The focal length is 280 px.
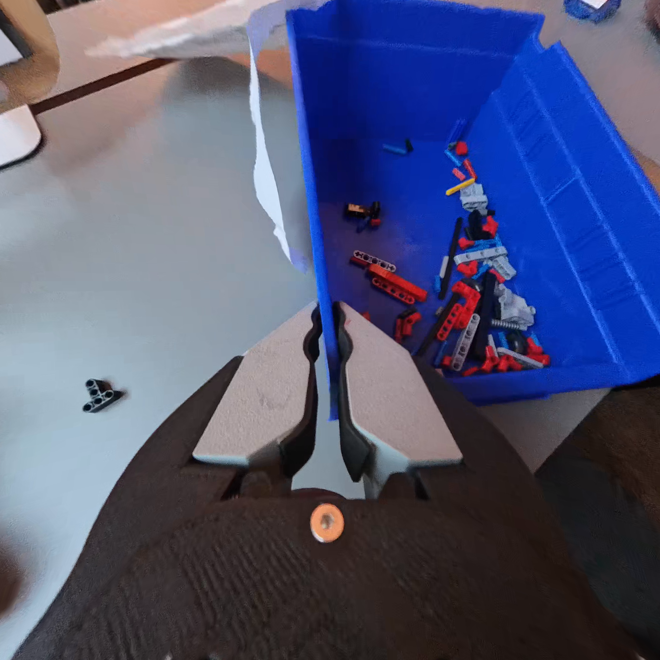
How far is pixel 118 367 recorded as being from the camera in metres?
0.224

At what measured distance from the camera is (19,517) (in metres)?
0.190

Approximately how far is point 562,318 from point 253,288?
0.252 m

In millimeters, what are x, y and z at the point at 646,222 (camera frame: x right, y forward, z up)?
(191, 167, 65)

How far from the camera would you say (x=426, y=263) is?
0.252m

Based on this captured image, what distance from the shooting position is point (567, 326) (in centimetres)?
21.0

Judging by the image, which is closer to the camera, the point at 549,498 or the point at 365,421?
the point at 365,421

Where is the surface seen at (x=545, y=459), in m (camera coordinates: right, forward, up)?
(0.164, 0.211, -0.099)

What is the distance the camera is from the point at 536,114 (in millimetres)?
224

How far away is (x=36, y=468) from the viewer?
0.654ft

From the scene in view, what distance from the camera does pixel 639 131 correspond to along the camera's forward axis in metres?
0.233

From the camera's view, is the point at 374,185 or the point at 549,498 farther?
the point at 549,498

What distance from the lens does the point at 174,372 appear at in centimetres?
22.5

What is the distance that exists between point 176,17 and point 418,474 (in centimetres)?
59.8

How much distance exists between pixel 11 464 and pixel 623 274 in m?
0.439

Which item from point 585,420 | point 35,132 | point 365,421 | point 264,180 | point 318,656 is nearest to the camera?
point 318,656

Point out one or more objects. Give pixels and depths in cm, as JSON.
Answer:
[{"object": "pale grey holed beam", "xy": [375, 261], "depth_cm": 24.5}, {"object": "deep blue plastic bin", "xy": [399, 89], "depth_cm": 25.5}, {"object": "pale grey tabletop", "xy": [124, 231], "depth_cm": 26.6}]

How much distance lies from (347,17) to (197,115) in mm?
197
